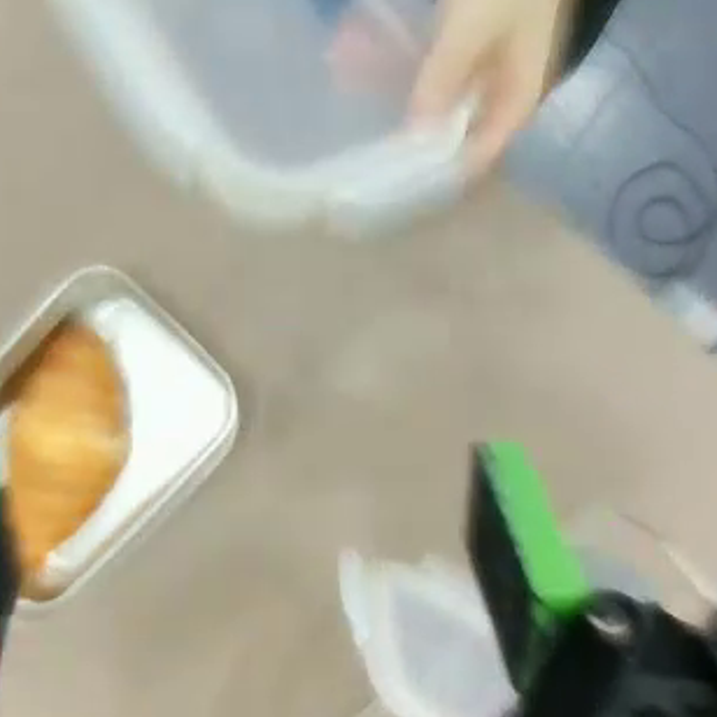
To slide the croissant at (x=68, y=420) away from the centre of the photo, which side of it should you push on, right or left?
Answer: Right
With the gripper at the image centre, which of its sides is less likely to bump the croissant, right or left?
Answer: Right
